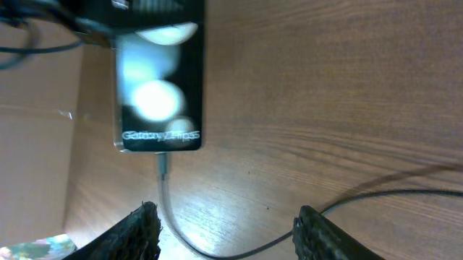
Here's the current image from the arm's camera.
gripper has to go left to reach the phone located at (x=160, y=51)? Answer in JSON. Answer: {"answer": true}
How far should the end effector advance along its axis to be level with the phone, in m? Answer in JSON. Answer: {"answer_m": 0.124}
